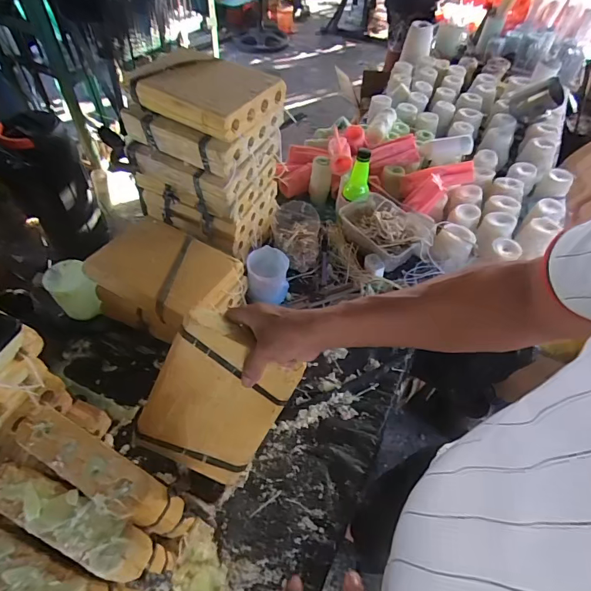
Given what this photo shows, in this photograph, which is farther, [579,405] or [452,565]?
[452,565]

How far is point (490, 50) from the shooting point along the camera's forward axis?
61.15 inches

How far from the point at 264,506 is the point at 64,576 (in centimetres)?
27.9

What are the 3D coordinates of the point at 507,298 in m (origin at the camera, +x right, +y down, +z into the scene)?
(0.213, 0.003, 0.410)

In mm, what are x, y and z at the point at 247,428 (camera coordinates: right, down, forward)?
(-65, 179, 550)

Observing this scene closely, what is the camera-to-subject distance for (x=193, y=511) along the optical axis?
0.516 metres

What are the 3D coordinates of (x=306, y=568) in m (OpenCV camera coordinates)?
(0.015, 0.364, 0.544)

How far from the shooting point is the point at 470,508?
266mm

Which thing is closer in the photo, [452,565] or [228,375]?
[452,565]

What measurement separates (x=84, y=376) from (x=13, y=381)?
11.09 inches

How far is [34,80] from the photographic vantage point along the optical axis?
2174mm

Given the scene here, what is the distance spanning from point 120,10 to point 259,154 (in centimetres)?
93.7

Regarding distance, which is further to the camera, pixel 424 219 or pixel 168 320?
pixel 424 219

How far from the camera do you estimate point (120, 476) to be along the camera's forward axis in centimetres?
40.5

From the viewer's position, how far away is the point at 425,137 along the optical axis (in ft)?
3.625

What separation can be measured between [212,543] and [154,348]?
339mm

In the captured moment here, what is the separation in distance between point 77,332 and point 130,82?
0.446 metres

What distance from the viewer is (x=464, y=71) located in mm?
1369

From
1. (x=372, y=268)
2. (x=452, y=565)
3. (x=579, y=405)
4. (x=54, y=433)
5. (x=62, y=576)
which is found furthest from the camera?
(x=372, y=268)

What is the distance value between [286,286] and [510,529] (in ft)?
1.884

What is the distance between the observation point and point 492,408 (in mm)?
1419

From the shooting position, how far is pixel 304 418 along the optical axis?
666mm

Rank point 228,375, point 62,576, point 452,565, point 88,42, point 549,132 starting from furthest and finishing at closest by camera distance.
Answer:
point 88,42 → point 549,132 → point 228,375 → point 62,576 → point 452,565
